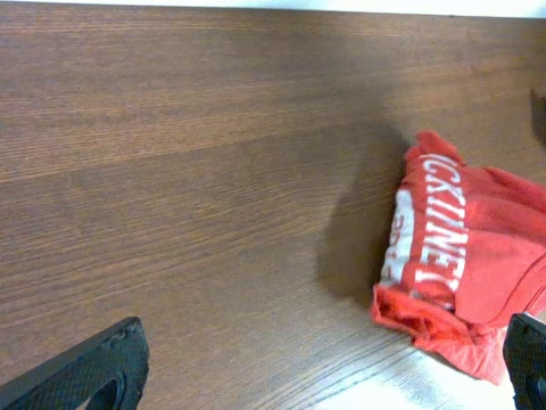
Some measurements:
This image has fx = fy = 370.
jaw tips to the orange-red cloth located at (493, 248) forward along the gripper's axis: 25.6 centimeters.
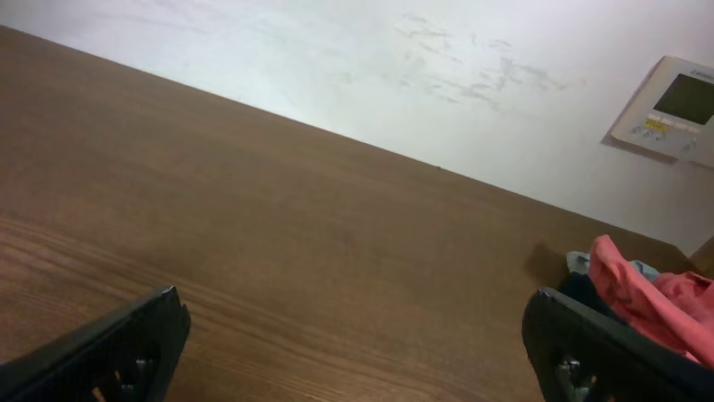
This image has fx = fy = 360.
jaw tips to the orange-red cloth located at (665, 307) forward along the gripper's axis: 17.7 centimeters.
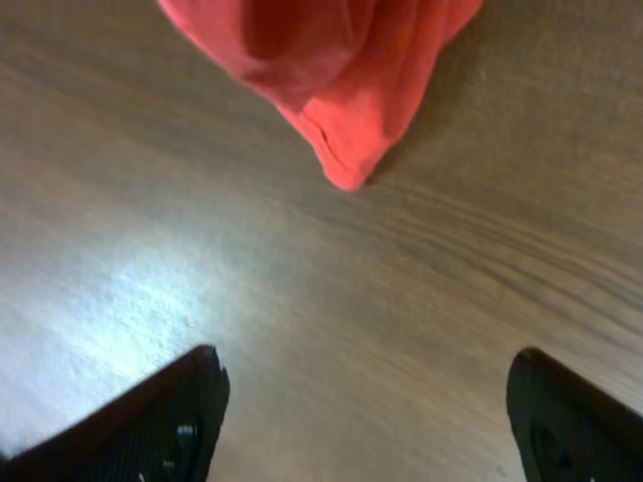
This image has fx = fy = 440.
jaw tips to the orange-red cloth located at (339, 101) forward along the gripper's axis: 15.5 centimeters.
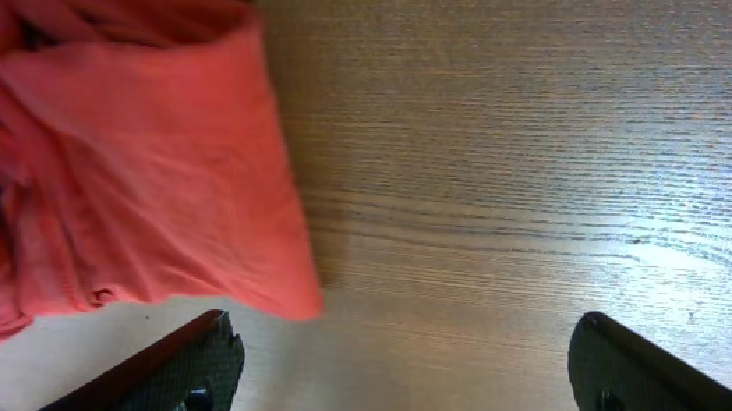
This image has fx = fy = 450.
jaw tips to the orange-red cloth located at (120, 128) forward along the gripper's axis: 10.0 centimeters.
